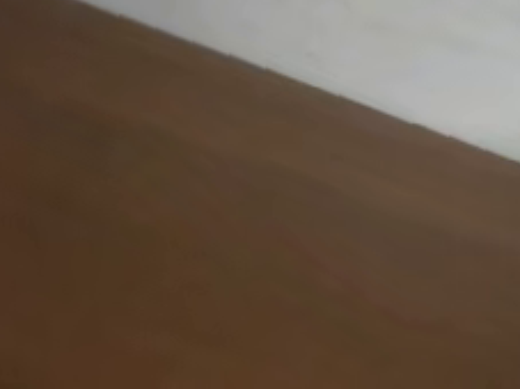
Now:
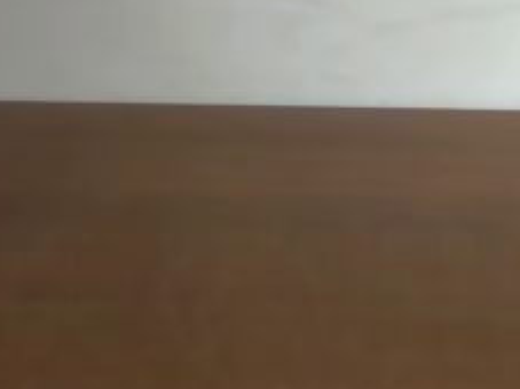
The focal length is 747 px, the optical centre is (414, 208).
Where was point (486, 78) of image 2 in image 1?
[455, 106]
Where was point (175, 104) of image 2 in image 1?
[144, 25]
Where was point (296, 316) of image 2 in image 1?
[214, 277]
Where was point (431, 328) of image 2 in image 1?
[343, 328]
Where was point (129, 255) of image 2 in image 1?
[59, 162]
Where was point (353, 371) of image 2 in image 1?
[258, 348]
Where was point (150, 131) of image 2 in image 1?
[112, 44]
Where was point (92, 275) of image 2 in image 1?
[15, 170]
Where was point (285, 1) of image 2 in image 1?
out of view
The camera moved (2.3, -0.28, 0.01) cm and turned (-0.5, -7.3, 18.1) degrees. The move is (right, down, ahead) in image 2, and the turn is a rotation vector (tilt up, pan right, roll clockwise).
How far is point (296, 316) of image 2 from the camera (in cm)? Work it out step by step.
Same point in image 1: (214, 277)
Lens distortion: small
Corrected for the turn = (214, 277) rotated by (0.5, 7.3, -18.1) degrees = (341, 312)
Shift in x = 341 − 296 = 45 px
Pixels from centre = 341 − 414 = -73 px
Depth = (focal length × move right − pixels from centre × move ahead) ÷ shift = (747 × 2.3 − (-73) × 0.01) ÷ 45 = (1718.1 − (-0.73)) ÷ 45 = 1718.83 ÷ 45 = 38.2 cm
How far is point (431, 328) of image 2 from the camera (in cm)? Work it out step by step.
Same point in image 1: (343, 328)
Lens distortion: small
Corrected for the turn = (343, 328) rotated by (0.5, 7.3, -18.1) degrees = (477, 323)
Shift in x = 477 − 431 = 46 px
Pixels from centre = 477 − 414 = 63 px
Depth = (focal length × move right − pixels from centre × move ahead) ÷ shift = (747 × 2.3 − 63 × 0.01) ÷ 46 = (1718.1 − 0.63) ÷ 46 = 1717.47 ÷ 46 = 37.3 cm
